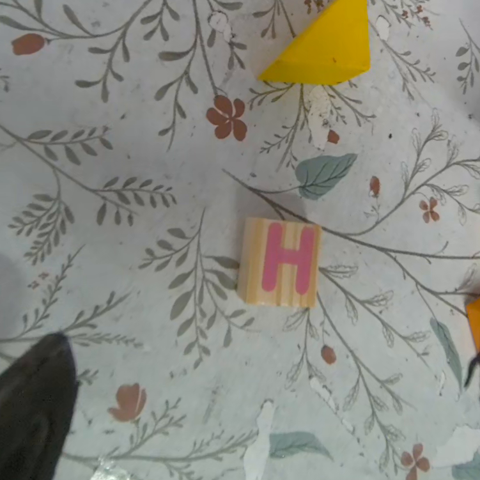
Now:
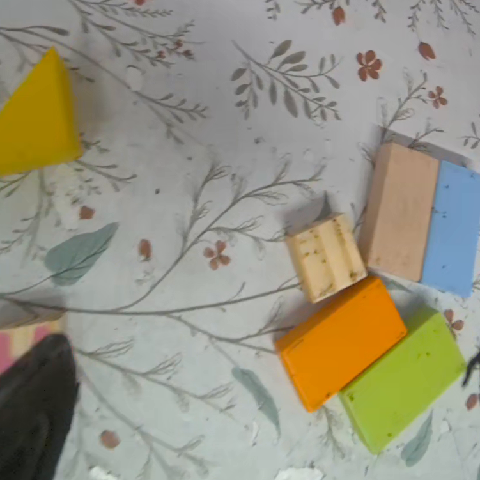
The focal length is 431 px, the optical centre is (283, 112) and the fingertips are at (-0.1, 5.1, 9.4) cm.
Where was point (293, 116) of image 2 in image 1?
out of view
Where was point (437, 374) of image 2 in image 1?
out of view
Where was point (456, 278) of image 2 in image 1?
out of view
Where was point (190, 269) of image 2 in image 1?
[408, 216]
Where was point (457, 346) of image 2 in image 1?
out of view
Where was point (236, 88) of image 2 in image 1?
[458, 64]
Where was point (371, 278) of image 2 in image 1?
out of view
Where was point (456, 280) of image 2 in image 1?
out of view
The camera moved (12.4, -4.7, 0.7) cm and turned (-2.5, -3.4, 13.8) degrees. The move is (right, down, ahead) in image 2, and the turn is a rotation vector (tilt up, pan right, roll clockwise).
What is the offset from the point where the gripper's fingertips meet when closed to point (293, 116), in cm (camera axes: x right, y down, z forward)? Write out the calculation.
In image 1: out of view, so can't triangulate
Estimated depth ≈ 22.6 cm
Right of the camera = (x − centre x) × depth ÷ focal length = (293 − 283) × 22.6 ÷ 431 = 0.5 cm
Down from the camera = (y − centre y) × depth ÷ focal length = (116 − 112) × 22.6 ÷ 431 = 0.2 cm
From the fingertips = (right, down, depth) − fingertips = (0.5, 0.2, 22.6) − (-0.1, 5.1, 9.4) = (0.6, -4.9, 13.2) cm
If I closed now, would that point be between the fingertips? no
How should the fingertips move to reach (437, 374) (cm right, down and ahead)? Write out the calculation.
In image 1: out of view, so can't triangulate
Estimated depth ≈ 20.5 cm
Right of the camera ≈ 7.4 cm
Down from the camera ≈ 11.7 cm
From the fingertips = (right, down, depth) − fingertips = (7.4, 11.7, 20.5) − (-0.1, 5.1, 9.4) = (7.5, 6.6, 11.1) cm
If I closed now, would that point be between the fingertips? no
